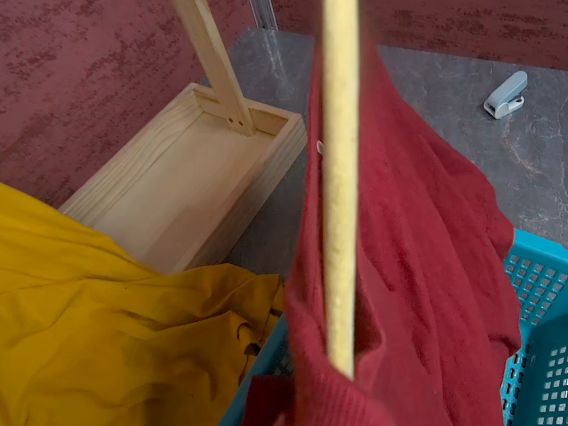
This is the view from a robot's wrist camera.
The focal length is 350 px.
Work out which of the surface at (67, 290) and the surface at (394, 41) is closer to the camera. The surface at (67, 290)
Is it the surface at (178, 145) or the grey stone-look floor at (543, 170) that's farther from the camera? The surface at (178, 145)
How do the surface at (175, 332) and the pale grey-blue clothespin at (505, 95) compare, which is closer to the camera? The surface at (175, 332)
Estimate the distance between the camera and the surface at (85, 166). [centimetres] 62.0 cm
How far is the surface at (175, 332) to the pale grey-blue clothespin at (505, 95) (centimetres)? 54.8 cm
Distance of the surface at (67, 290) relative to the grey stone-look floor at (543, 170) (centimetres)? 60.8 cm
